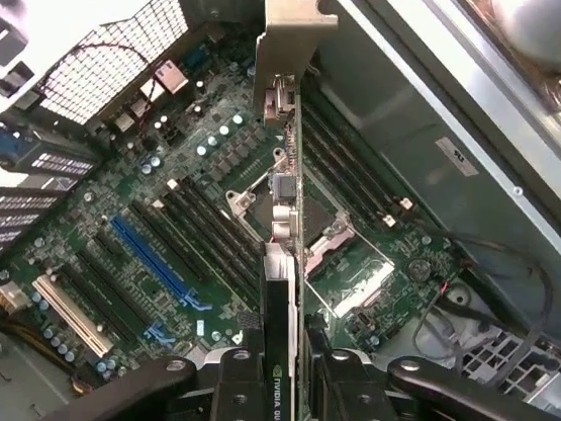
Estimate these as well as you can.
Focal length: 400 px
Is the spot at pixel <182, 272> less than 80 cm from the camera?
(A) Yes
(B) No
(A) Yes
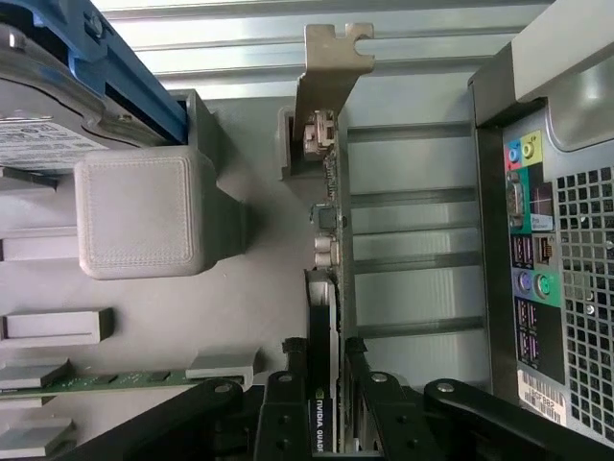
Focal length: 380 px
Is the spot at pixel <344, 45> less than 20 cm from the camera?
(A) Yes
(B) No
(A) Yes
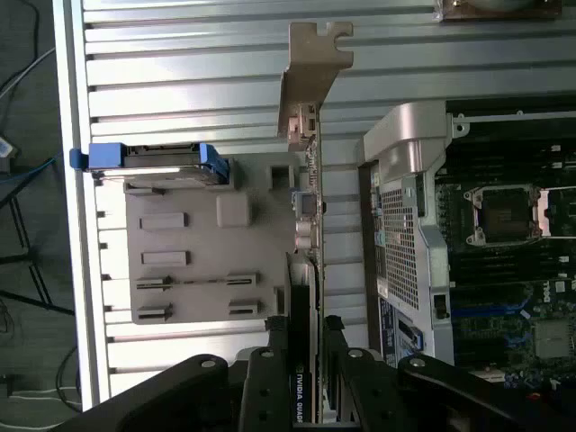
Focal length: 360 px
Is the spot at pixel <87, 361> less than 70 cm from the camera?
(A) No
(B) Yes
(B) Yes
